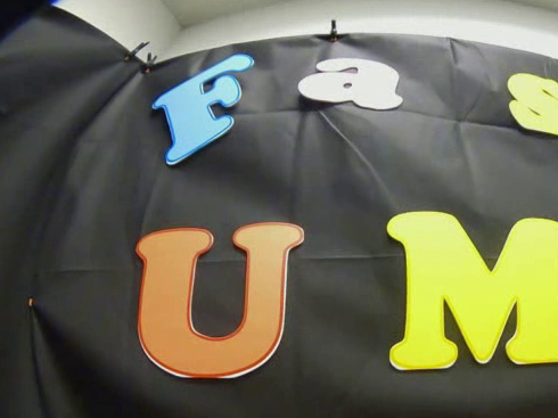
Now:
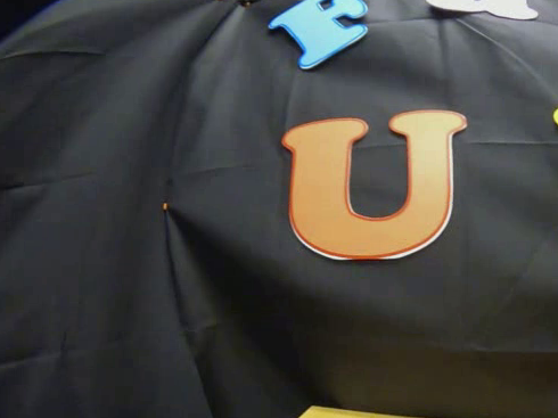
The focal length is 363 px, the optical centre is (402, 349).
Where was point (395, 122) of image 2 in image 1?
[238, 236]
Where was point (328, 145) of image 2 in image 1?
[176, 256]
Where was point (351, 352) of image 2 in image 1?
out of view
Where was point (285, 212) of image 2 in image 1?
[134, 324]
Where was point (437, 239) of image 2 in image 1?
[269, 361]
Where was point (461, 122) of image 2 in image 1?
[299, 236]
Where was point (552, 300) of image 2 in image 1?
[379, 410]
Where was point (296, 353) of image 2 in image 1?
out of view
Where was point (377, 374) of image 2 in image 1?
out of view
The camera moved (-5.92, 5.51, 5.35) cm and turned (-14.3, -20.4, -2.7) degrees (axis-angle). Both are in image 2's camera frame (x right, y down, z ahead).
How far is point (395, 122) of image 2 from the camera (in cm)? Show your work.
Match in image 1: (238, 236)
Lens distortion: too large to triangulate
Depth by eye ≈ 51.4 cm
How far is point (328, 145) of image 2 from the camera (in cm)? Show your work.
Match in image 1: (176, 256)
Lens distortion: too large to triangulate
Depth by eye ≈ 54.7 cm
